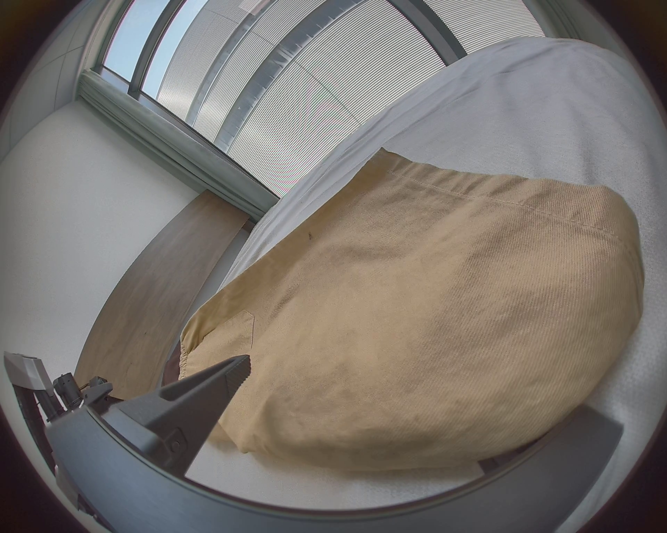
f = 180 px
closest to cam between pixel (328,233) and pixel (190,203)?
Pixel (328,233) is nearer the lens.
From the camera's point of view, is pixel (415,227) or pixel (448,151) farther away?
Looks like pixel (448,151).
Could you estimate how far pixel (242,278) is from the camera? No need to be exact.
Roughly 10 in.
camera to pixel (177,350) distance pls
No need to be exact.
I'd say 15 in.
